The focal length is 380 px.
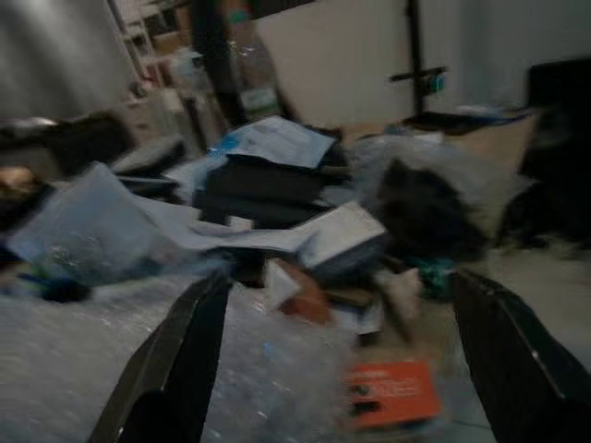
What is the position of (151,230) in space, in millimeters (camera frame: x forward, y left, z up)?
(361, 144, -8)

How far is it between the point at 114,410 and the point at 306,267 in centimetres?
24.9

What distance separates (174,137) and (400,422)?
69.6cm

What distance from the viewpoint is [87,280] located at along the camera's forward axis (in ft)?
1.192

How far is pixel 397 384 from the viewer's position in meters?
0.235

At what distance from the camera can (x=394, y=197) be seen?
1.154 feet

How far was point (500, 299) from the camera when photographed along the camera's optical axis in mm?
85

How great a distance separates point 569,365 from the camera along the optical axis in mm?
69

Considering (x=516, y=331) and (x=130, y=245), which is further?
(x=130, y=245)

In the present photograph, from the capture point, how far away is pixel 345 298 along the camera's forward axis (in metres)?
0.304

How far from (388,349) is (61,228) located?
1.082 ft

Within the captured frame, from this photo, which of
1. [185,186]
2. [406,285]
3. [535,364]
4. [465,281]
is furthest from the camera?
[185,186]

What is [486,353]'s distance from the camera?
0.088 m

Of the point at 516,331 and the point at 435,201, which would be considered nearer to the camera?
the point at 516,331

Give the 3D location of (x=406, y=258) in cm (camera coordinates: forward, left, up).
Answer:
(34.3, -9.5, -3.3)

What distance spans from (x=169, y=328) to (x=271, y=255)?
25.1 centimetres

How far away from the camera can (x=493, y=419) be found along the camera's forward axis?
3.28 inches

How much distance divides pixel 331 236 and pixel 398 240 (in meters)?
0.068

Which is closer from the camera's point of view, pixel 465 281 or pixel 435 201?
pixel 465 281

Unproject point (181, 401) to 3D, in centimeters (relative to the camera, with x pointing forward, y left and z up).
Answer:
(7.3, 2.3, -3.5)

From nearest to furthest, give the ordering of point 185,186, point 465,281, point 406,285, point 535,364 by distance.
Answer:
point 535,364, point 465,281, point 406,285, point 185,186

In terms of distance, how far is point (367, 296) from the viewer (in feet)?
1.004

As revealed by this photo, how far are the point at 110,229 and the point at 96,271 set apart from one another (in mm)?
43
